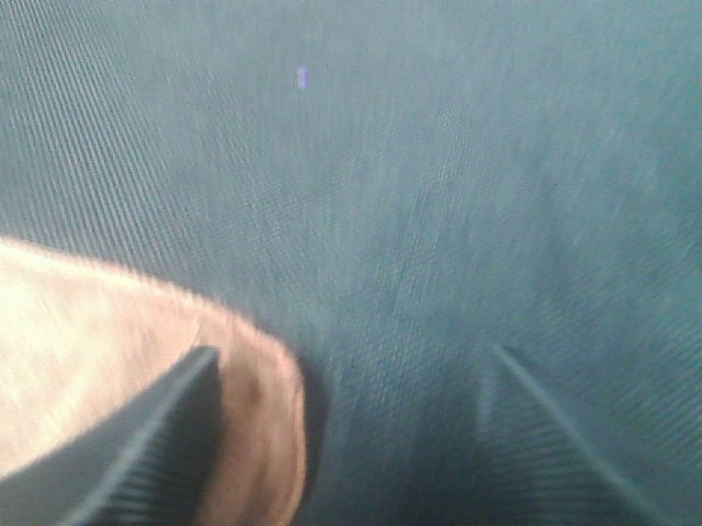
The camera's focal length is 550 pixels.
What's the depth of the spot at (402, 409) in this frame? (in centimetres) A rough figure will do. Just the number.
12
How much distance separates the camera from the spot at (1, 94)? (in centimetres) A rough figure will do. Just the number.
16
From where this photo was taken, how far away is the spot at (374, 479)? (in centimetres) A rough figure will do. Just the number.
12
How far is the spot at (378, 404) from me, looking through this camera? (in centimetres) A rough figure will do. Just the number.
12
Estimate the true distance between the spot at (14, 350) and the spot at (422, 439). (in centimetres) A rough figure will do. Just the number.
9
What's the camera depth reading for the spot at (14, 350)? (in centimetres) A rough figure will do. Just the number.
12
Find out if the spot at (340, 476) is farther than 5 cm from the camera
Yes
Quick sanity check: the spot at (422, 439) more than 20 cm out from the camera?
No
